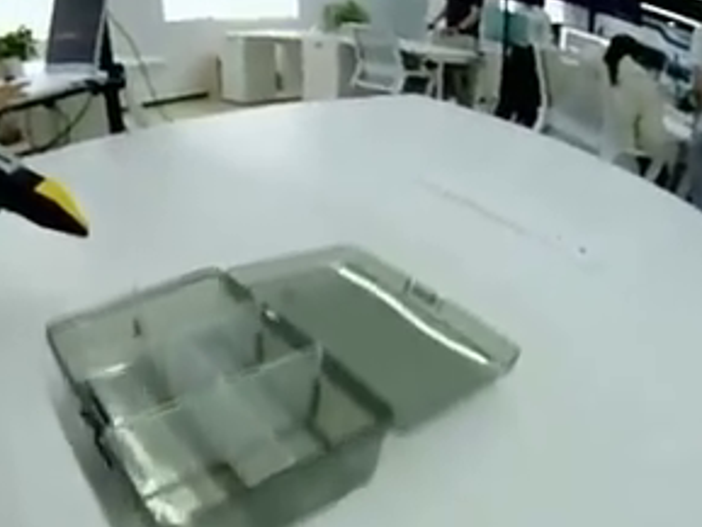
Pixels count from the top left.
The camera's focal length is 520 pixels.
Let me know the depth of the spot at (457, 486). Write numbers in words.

Twenty-five centimetres

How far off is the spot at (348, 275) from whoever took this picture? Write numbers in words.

Thirty-seven centimetres

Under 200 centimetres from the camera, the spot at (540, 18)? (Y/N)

N

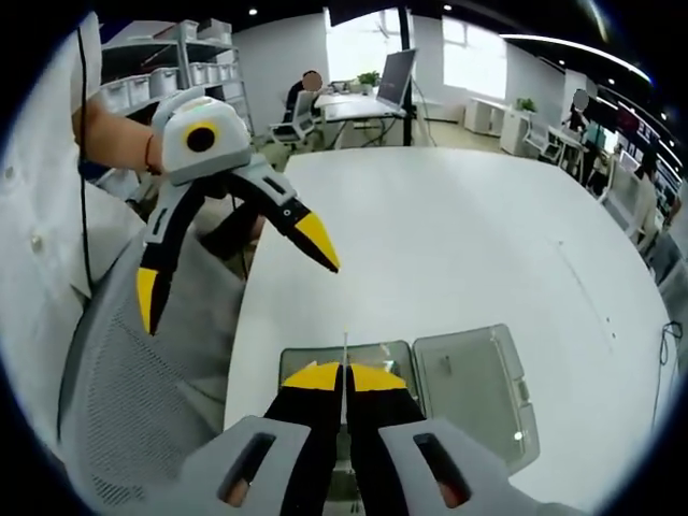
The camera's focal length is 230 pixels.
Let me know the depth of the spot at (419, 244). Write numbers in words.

Thirty-four centimetres

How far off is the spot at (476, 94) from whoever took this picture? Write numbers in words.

Three hundred eighteen centimetres

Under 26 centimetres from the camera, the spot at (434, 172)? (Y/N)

N

